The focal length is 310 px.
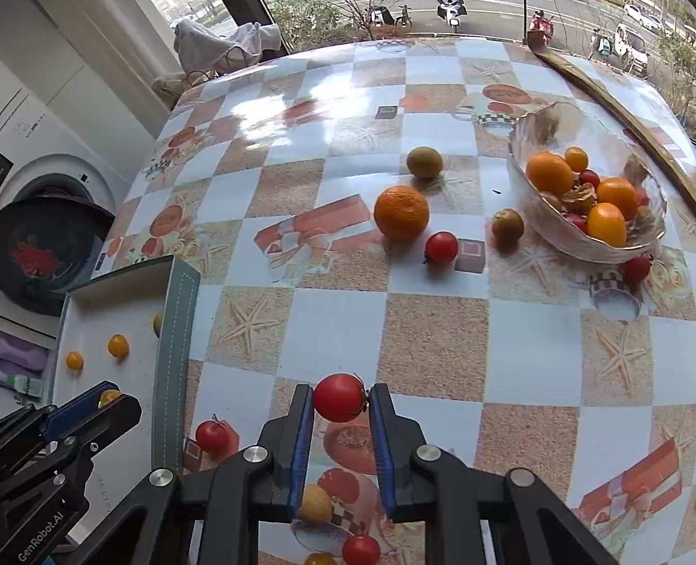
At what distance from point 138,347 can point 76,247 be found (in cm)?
87.6

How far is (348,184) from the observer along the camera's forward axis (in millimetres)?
249

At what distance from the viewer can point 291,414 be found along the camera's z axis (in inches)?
3.71

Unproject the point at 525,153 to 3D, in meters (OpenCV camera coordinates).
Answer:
(0.133, -0.101, 0.195)

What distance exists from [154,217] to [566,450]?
436mm

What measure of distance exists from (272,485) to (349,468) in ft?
0.376

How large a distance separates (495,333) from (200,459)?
0.727 ft

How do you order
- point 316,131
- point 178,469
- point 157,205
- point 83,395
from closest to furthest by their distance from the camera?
1. point 83,395
2. point 178,469
3. point 316,131
4. point 157,205

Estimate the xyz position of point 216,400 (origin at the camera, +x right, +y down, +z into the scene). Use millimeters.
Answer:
(-95, 84, 200)

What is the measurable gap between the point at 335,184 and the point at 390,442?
0.216m

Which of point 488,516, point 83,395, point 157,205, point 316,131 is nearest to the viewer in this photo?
point 488,516

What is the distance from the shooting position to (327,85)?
1.081 ft

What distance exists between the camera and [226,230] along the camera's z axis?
0.870 ft

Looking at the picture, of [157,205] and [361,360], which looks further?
[157,205]

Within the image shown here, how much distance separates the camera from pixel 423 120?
0.262m

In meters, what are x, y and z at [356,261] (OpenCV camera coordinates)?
(0.006, -0.015, 0.217)

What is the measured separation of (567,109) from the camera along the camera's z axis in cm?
16.8

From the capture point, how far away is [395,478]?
67mm

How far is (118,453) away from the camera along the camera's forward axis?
0.196 meters

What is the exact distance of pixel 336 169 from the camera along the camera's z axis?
259 mm

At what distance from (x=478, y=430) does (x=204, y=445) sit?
0.173m

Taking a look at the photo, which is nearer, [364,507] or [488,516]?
[488,516]
